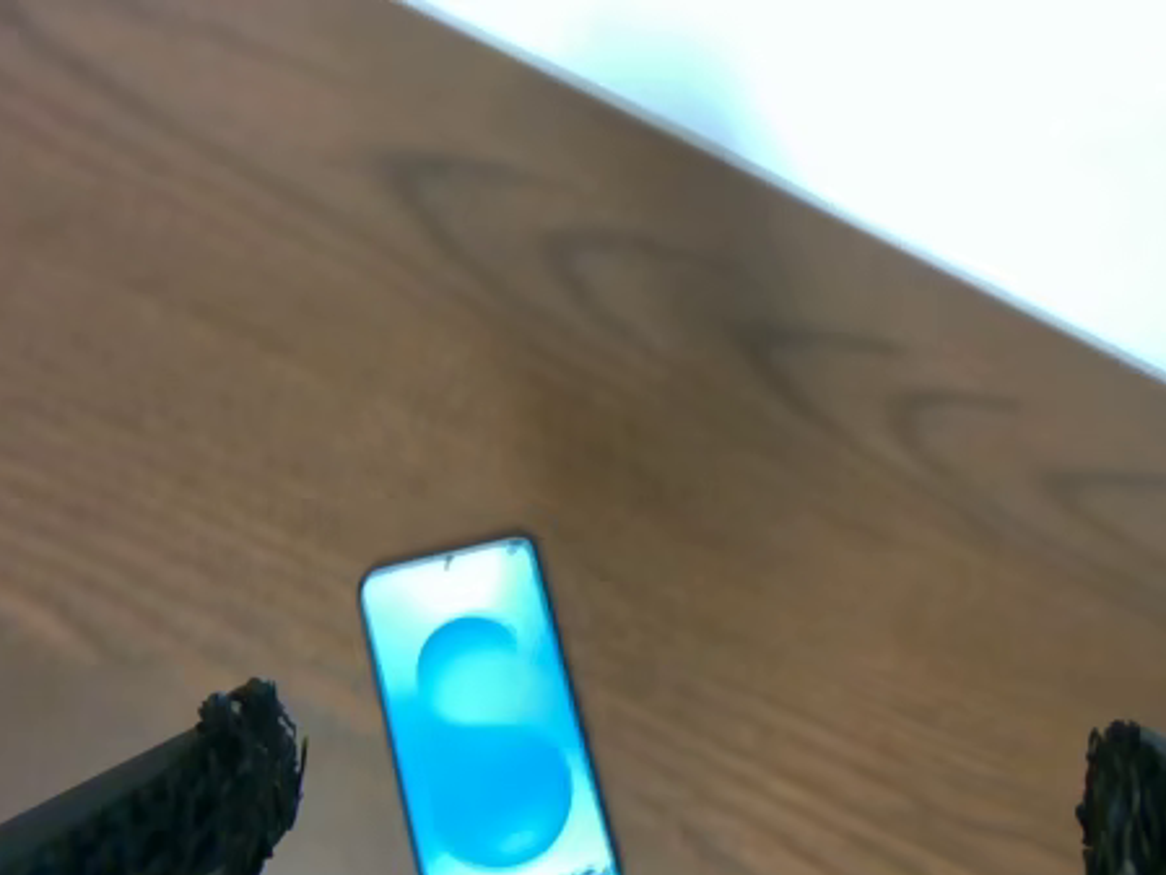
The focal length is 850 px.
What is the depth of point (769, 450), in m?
0.435
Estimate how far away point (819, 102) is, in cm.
43.2
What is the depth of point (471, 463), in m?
0.383
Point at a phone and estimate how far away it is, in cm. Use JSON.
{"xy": [507, 821], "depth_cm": 33.6}
